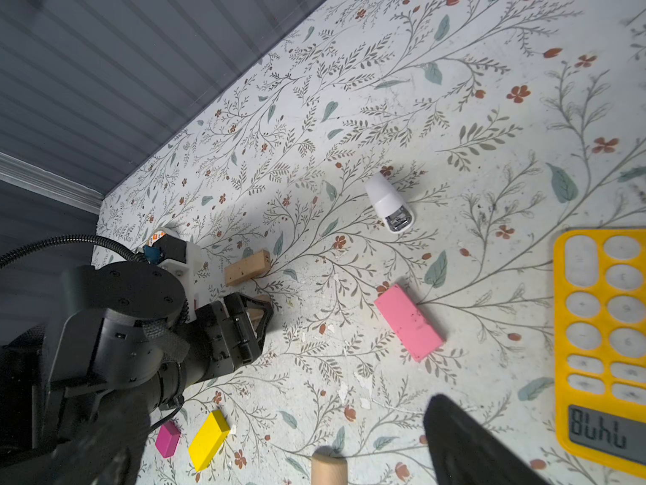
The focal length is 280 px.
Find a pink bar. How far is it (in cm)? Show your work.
Pixel: (406, 323)
Endpoints: (395, 332), (421, 312)
Size in the image = √((421 - 395)² + (332 - 312)²) = 33 px
Physical size ≈ 2.8 cm
Distance = focal length × physical size / size in the image = 280 × 2.8 / 33 = 23.8 cm
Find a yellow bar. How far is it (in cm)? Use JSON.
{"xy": [208, 439], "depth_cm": 34.9}
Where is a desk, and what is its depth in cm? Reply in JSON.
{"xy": [466, 109], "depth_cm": 28.4}
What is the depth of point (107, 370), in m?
0.17
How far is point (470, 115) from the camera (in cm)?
28.1
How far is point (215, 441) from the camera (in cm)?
34.2
